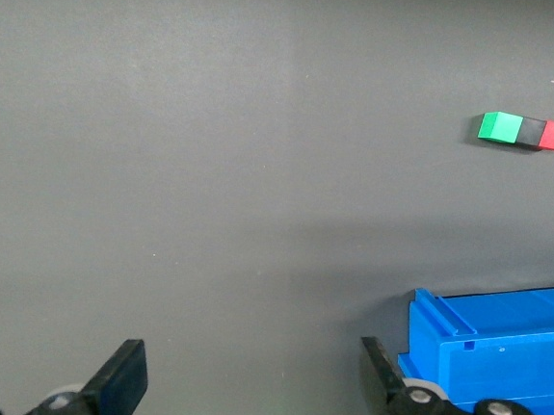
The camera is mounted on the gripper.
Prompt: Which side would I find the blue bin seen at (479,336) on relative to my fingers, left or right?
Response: For the blue bin seen at (479,336), it's right.

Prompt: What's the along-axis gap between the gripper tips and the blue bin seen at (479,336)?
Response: 27.9 centimeters.

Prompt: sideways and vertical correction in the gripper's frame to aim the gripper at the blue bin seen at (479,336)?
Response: Move 25.5 centimeters right and 10.1 centimeters down.

